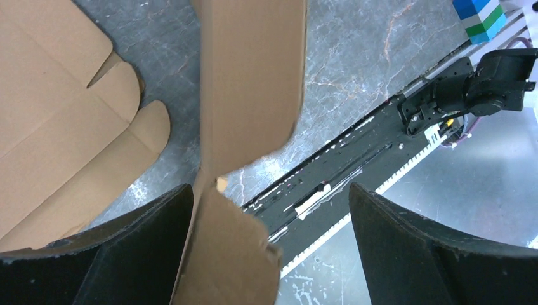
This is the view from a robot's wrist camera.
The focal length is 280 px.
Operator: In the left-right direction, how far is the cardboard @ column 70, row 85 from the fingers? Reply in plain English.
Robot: I'd say 22.1 cm to the left.
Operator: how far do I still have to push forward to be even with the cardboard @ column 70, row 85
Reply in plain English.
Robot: About 16.9 cm.
